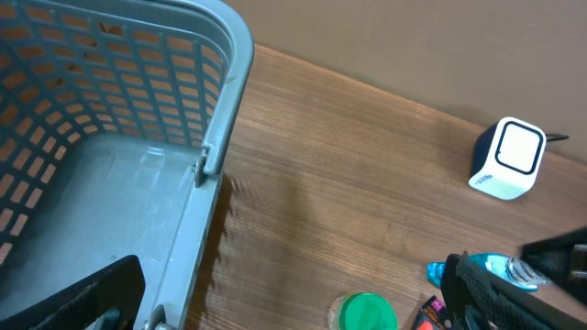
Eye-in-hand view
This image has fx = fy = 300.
Q: How far sideways, vertically and forward or back is the grey basket at column 125, row 69 from the tool tip?
(A) 0.191 m to the right, 0.024 m up, 0.278 m forward
(B) 0.191 m to the left, 0.024 m up, 0.278 m forward
(C) 0.191 m to the right, 0.024 m down, 0.278 m forward
(D) 0.191 m to the left, 0.024 m down, 0.278 m forward
A: (B) 0.191 m to the left, 0.024 m up, 0.278 m forward
